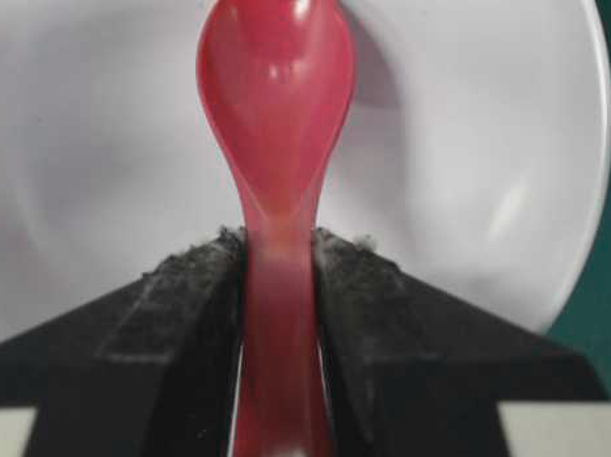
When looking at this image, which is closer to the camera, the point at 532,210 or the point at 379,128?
the point at 532,210

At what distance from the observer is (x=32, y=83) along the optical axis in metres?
0.212

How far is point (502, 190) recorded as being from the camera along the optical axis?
205mm

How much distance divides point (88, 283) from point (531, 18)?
127 mm

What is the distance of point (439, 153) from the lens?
8.90 inches

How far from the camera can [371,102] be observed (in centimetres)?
23.5

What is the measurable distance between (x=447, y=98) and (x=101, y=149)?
9.3cm

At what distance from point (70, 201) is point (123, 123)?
26 millimetres

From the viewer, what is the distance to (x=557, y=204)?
0.186m

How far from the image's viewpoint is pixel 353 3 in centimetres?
22.7

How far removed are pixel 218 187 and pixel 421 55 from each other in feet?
0.218

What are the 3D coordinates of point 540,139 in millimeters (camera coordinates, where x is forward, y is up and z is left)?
(195, 20, -54)

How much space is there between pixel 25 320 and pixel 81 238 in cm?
3.1

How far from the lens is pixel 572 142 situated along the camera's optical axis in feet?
0.610

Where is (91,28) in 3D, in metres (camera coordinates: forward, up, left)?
(0.220, 0.052, 0.056)

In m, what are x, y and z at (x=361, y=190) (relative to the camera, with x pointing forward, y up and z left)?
(0.236, 0.011, -0.015)

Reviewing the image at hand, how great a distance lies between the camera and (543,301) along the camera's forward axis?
179 millimetres

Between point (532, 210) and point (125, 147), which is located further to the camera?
point (125, 147)

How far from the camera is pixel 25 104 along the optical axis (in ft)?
0.694

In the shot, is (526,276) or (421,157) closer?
(526,276)
